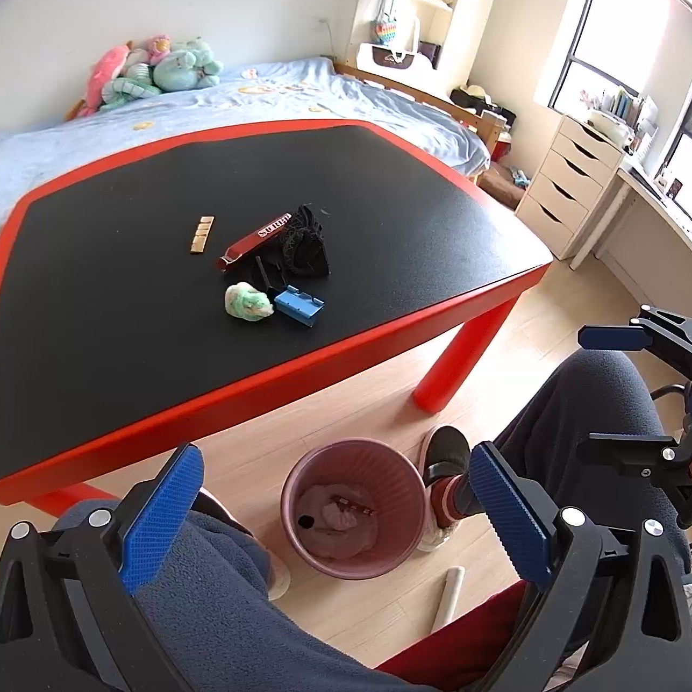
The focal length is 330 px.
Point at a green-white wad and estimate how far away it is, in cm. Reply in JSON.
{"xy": [248, 301], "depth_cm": 23.0}
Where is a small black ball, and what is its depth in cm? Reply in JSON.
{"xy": [304, 521], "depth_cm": 56.2}
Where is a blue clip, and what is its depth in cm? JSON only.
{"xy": [299, 305], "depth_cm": 23.6}
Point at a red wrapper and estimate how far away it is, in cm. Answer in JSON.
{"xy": [257, 238], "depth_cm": 27.4}
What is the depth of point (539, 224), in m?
1.336
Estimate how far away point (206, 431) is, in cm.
22.0
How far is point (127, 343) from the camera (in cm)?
21.3
